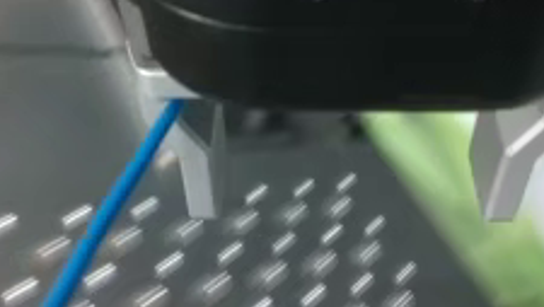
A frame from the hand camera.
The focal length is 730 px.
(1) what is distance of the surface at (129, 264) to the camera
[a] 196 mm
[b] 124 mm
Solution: a
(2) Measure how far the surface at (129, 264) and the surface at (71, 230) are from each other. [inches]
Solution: 0.7 in
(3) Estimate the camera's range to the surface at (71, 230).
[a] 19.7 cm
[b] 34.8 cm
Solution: a
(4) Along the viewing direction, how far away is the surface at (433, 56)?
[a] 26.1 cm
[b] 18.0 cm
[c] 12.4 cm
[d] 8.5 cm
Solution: d
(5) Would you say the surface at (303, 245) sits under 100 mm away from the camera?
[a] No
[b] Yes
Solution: a
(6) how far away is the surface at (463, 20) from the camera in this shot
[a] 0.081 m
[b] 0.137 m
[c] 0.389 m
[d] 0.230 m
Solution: a
